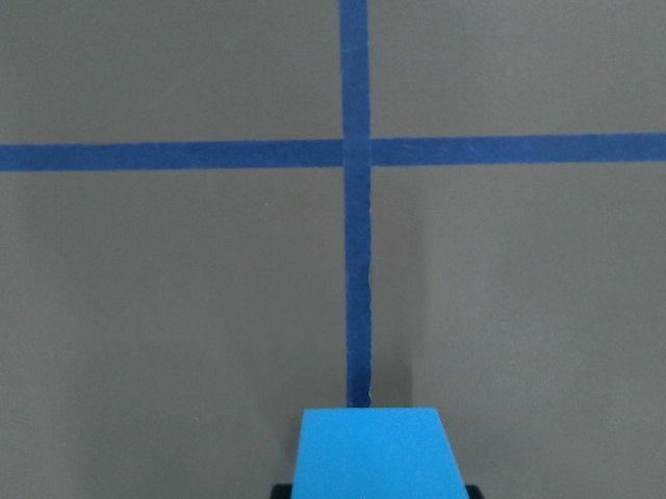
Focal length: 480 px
(1) Need the closer of the spot at pixel 308,413 and the spot at pixel 204,310 to the camera.
Solution: For the spot at pixel 308,413 versus the spot at pixel 204,310, closer to the camera is the spot at pixel 308,413.
(2) does the spot at pixel 226,414 sit further than 40 cm away from the lens
Solution: Nope
(3) How far off is the spot at pixel 179,164 from whoever took this picture?
Solution: Looking through the camera, the spot at pixel 179,164 is about 17.9 cm away.
(4) What distance is there between the spot at pixel 605,243 and the spot at pixel 204,310?
Solution: The real-world distance between the spot at pixel 605,243 and the spot at pixel 204,310 is approximately 15.4 cm.
(5) the spot at pixel 482,201 further than 40 cm from cam
Solution: Nope
(6) The spot at pixel 6,442 — depth?
Solution: Measured from the camera, the spot at pixel 6,442 is 20.1 cm away.
(7) How far away from the viewer does the spot at pixel 605,243 sit?
Solution: The camera is separated from the spot at pixel 605,243 by 17.8 cm.
(8) Please estimate how far the spot at pixel 226,414 lies from the spot at pixel 179,164.
Solution: Taking depth into account, the spot at pixel 226,414 and the spot at pixel 179,164 are 10.1 cm apart.
